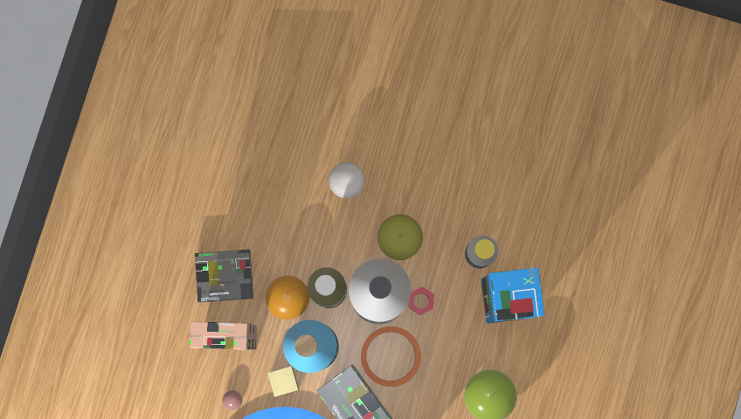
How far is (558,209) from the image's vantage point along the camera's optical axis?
2.17 metres

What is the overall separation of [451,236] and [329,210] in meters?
0.20

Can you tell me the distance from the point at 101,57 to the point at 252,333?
514 mm

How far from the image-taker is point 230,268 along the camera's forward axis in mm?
2135

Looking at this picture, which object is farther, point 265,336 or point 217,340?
point 265,336

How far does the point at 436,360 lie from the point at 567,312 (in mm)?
220

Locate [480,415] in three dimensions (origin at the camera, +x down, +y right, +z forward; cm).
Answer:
(31.4, 16.6, 208.2)

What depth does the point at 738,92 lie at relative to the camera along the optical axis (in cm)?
219.2

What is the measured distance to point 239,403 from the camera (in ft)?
6.95

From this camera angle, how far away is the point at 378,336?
2.15 meters

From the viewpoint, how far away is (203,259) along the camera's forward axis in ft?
7.01

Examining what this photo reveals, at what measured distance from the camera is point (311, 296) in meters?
2.04

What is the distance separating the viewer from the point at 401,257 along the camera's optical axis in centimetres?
211.7

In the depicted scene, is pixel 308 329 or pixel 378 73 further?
pixel 378 73

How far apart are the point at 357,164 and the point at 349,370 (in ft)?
1.27

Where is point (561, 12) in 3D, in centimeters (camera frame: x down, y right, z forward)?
(-31.7, 30.7, 220.5)
